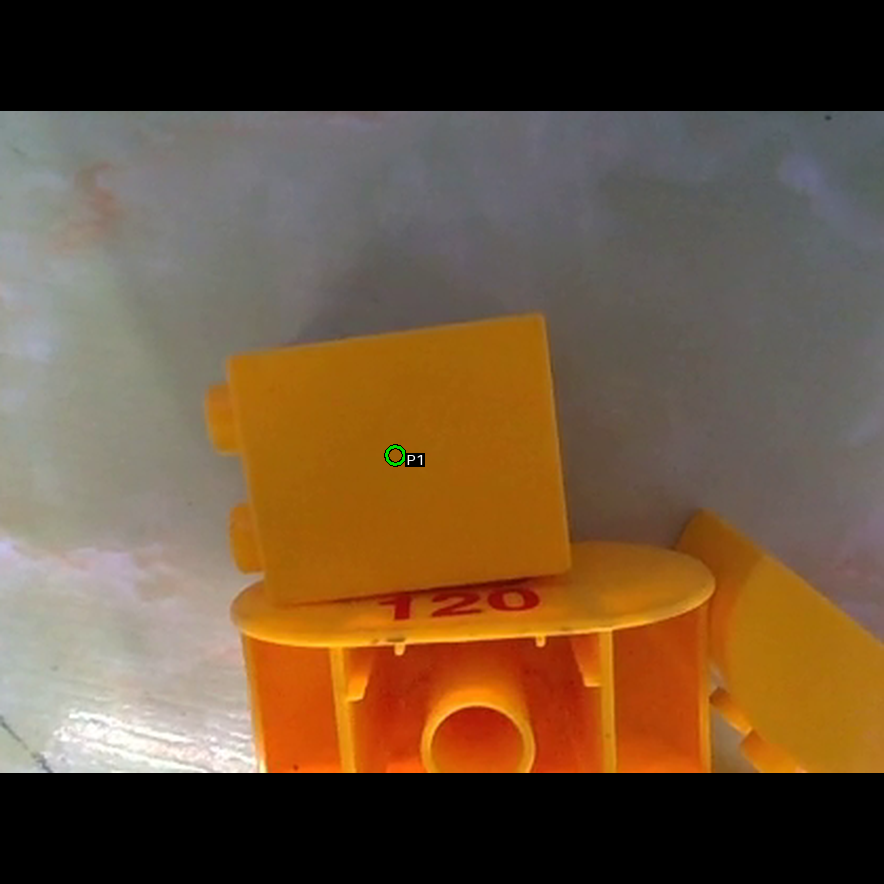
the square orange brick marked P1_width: 1.5 inches
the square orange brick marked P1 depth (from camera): 3.9 inches
